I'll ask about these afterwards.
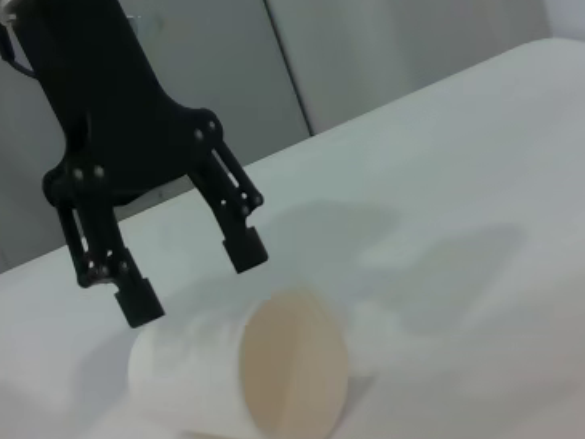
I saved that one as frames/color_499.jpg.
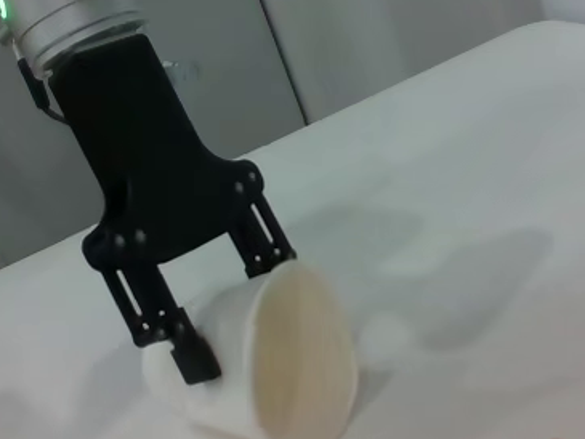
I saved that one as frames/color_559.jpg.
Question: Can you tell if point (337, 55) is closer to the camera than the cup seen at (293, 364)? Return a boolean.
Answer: false

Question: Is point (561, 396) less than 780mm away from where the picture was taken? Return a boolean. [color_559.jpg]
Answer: true

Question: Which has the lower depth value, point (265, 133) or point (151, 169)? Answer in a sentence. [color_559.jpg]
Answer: It looks like point (151, 169) is nearer.

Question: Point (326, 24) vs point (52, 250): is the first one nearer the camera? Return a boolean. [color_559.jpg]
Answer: false

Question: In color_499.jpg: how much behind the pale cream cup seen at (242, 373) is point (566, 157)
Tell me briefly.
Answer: About 208mm.

